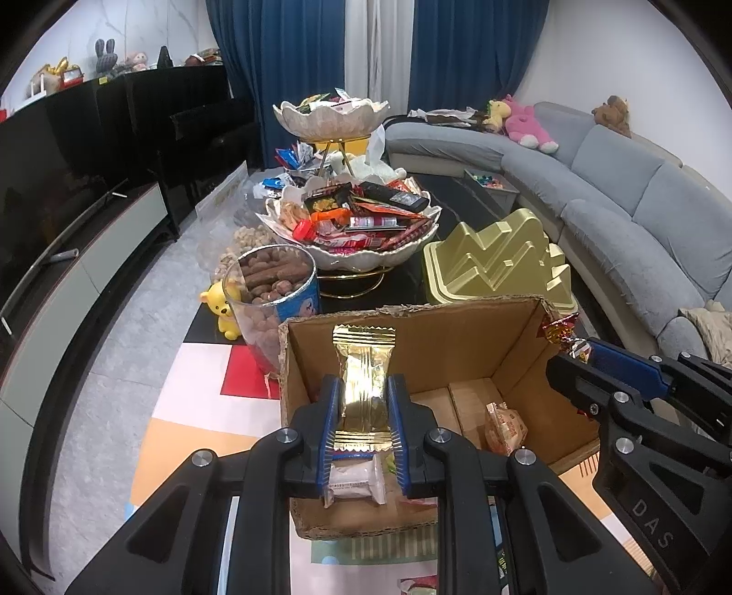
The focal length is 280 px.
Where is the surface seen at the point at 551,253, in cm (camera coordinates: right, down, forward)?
(23.5, -7.1, 28.7)

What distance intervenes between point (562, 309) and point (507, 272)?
0.098 meters

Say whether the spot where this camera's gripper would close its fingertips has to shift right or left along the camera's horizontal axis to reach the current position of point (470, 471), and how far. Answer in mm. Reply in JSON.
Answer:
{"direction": "right", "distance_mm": 29}

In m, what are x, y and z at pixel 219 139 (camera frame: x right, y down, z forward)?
(-0.908, -1.087, 1.368)

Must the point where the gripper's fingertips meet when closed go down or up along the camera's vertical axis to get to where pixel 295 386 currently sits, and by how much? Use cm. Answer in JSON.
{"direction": "down", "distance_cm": 2.0}

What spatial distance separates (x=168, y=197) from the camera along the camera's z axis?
47.48 inches

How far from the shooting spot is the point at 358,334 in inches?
5.23

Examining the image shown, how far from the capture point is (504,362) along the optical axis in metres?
0.294

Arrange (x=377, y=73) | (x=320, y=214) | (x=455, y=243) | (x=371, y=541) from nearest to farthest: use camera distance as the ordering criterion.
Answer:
(x=371, y=541)
(x=455, y=243)
(x=320, y=214)
(x=377, y=73)

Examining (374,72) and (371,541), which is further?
(374,72)

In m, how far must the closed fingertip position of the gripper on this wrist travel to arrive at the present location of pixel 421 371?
0.161

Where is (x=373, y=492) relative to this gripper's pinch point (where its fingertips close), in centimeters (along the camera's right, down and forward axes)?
(0.9, 12.9, 8.5)

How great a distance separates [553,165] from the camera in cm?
127.5

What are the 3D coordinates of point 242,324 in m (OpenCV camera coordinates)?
(-0.121, 0.013, 0.264)

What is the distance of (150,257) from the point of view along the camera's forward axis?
125.0 centimetres

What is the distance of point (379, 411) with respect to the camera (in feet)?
0.379

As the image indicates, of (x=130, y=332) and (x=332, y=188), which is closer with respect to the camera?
(x=332, y=188)

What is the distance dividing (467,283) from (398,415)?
0.227 metres

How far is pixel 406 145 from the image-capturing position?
1.495 meters

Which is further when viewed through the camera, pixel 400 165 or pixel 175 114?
pixel 400 165

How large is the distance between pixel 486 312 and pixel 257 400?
272 mm

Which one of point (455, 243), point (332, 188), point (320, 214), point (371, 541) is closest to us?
point (371, 541)

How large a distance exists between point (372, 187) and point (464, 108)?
2290 millimetres

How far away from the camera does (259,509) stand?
5.0cm

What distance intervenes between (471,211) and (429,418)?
711 millimetres

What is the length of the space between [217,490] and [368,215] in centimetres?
36.8

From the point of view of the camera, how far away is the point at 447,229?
59.9cm
